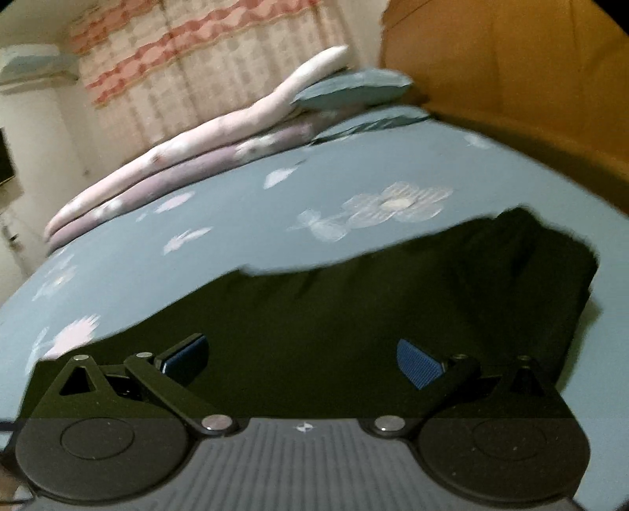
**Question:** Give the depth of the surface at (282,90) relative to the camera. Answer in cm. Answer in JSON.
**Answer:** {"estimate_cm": 89.2}

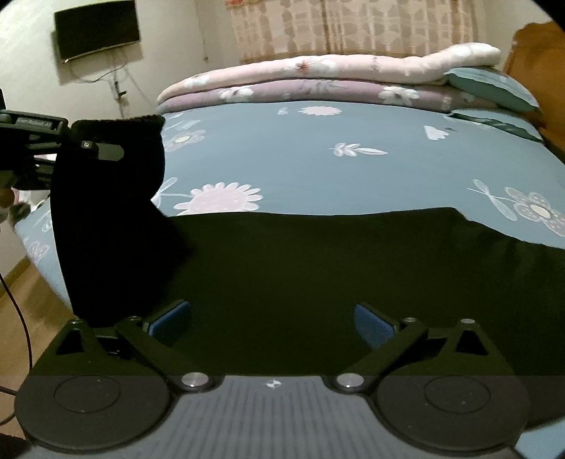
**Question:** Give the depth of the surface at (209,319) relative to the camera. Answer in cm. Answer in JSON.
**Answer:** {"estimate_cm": 23.6}

